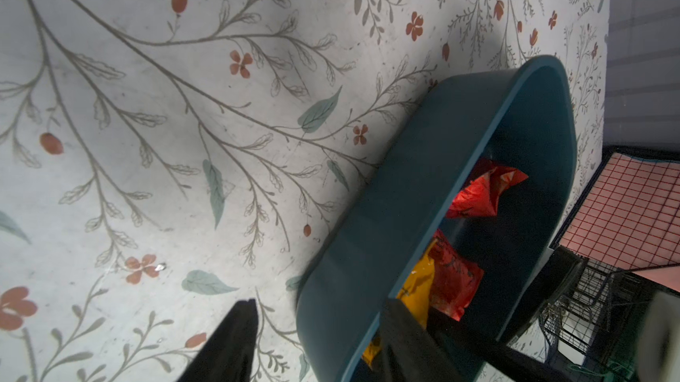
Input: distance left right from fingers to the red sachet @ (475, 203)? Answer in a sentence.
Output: Taken left-right from the claw, the red sachet @ (475, 203) is located 12.4 cm right.
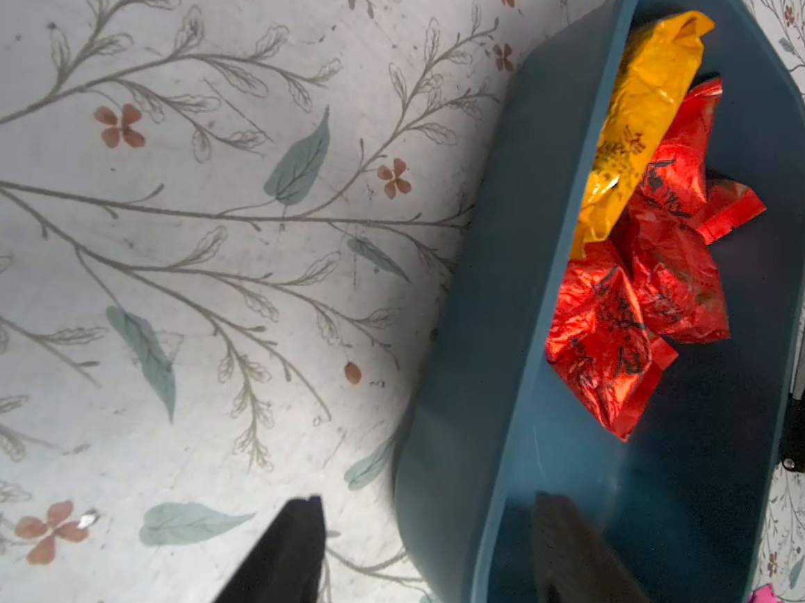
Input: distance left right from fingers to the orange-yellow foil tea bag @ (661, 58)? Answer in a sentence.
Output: Taken left-right from the claw, the orange-yellow foil tea bag @ (661, 58) is located 8.4 cm right.
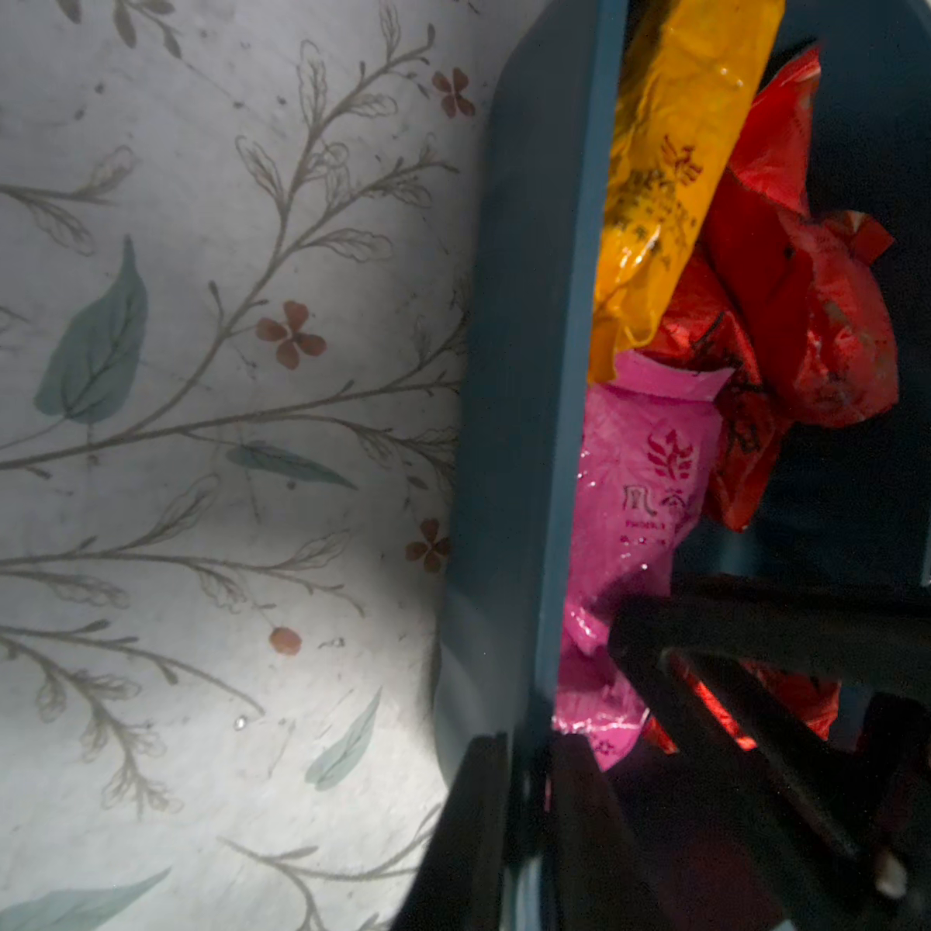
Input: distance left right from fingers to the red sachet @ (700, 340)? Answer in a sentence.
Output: Taken left-right from the claw, the red sachet @ (700, 340) is located 4.9 cm right.
